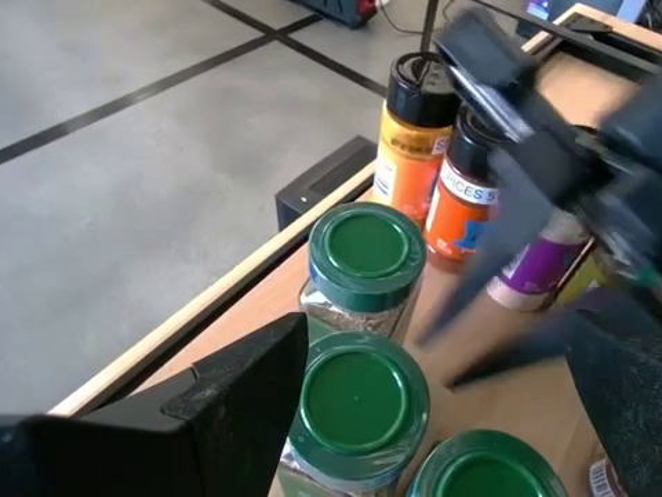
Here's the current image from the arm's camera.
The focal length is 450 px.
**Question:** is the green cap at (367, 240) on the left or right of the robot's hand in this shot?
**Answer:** Left.

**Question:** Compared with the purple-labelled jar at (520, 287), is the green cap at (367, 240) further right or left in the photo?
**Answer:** Left.

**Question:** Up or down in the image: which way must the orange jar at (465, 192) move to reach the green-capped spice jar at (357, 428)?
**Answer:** Down.

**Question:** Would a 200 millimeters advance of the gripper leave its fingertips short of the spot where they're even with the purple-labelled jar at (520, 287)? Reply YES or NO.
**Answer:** NO.

